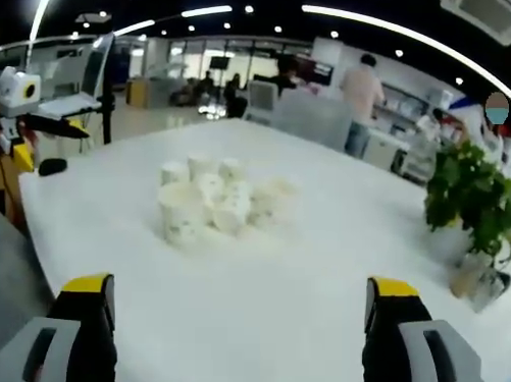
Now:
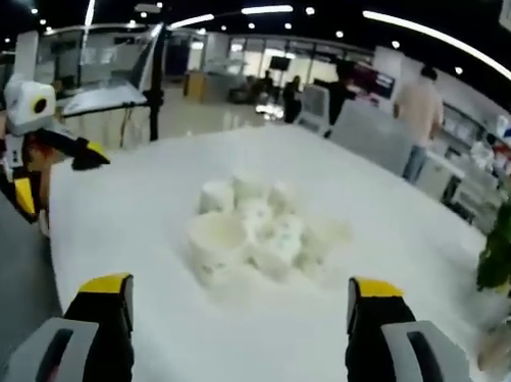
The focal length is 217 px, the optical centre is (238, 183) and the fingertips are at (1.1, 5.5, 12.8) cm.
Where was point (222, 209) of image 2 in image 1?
[181, 180]
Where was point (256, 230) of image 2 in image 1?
[212, 196]
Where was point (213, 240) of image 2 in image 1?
[178, 200]
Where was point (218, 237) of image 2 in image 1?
[181, 197]
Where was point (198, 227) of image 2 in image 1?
[164, 191]
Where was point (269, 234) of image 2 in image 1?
[223, 197]
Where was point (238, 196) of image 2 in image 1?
[193, 171]
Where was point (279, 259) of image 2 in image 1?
[234, 215]
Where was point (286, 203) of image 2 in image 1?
[235, 173]
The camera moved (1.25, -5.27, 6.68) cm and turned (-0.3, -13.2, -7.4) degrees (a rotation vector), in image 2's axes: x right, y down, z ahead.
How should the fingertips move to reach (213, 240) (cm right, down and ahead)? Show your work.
In image 1: (178, 200)
Lens distortion: small
Corrected for the turn = (178, 200) rotated by (0.3, 13.2, 7.4) degrees = (228, 194)
Shift in y = 194 - 240 = -46 px
Pixels from centre = 194 - 183 = 11 px
Depth = (focal length * move down - pixels from centre * move ahead) / shift = (217 * (-5.27) - 11 * 6.68) / (-46) = (-1143.59 - 73.48) / (-46) = -1217.07 / (-46) = 26.5 cm
Right of the camera ≈ -3.0 cm
Down from the camera ≈ 7.2 cm
Offset = (right, down, depth) - fingertips = (-3.0, 7.2, 26.5) - (1.1, 5.5, 12.8) = (-4.1, 1.7, 13.7) cm
If I closed now, would that point be between the fingertips? no
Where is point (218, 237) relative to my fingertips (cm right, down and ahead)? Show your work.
In image 1: (181, 197)
Lens distortion: small
Corrected for the turn = (181, 197) rotated by (0.3, 13.2, 7.4) degrees = (231, 191)
Shift in y = 191 - 237 = -46 px
Pixels from centre = 191 - 183 = 8 px
Depth = (focal length * move down - pixels from centre * move ahead) / shift = (217 * (-5.27) - 8 * 6.68) / (-46) = (-1143.59 - 53.44) / (-46) = -1197.03 / (-46) = 26.0 cm
Right of the camera = (x - centre x) * depth / focal length = (218 - 238) * 26.0 / 217 = -2.4 cm
Down from the camera = (y - centre y) * depth / focal length = (237 - 183) * 26.0 / 217 = 6.5 cm
Offset = (right, down, depth) - fingertips = (-2.4, 6.5, 26.0) - (1.1, 5.5, 12.8) = (-3.5, 1.0, 13.2) cm
If I closed now, would that point be between the fingertips? no
